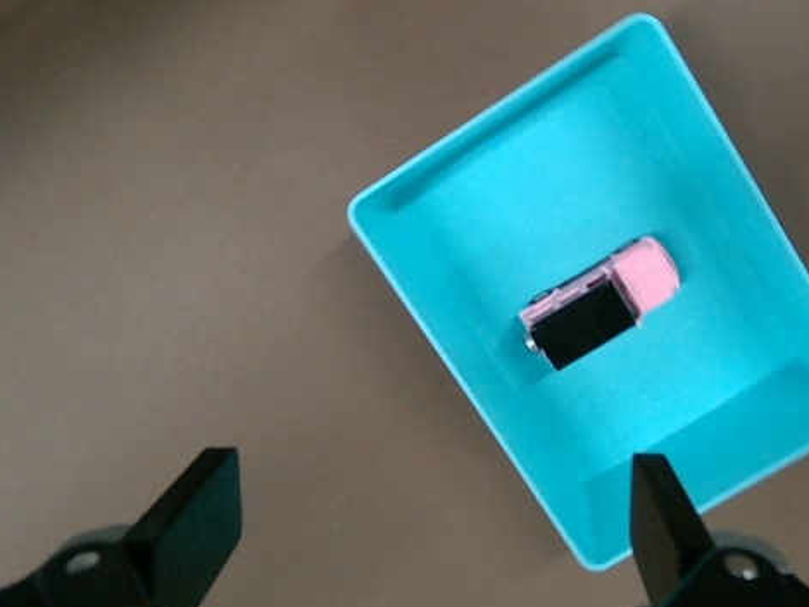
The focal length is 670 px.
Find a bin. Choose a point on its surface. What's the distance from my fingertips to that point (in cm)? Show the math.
Where the fingertips would meet: pixel (441, 464), depth ≈ 16.4 cm
Bin: pixel (758, 400), depth ≈ 54.2 cm
Forward = object depth − fingertip depth = 54.2 − 16.4 = 37.8 cm
Right of the fingertips ≈ 23.3 cm
Down from the fingertips ≈ 8.7 cm
Distance = √(forward² + right² + down²) = √(37.8² + 23.3² + 8.7²) = 45.2 cm
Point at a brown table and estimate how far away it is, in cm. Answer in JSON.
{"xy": [430, 521], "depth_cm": 58.4}
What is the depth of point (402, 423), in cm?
57.2
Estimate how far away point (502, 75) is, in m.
0.53
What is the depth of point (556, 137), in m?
0.54
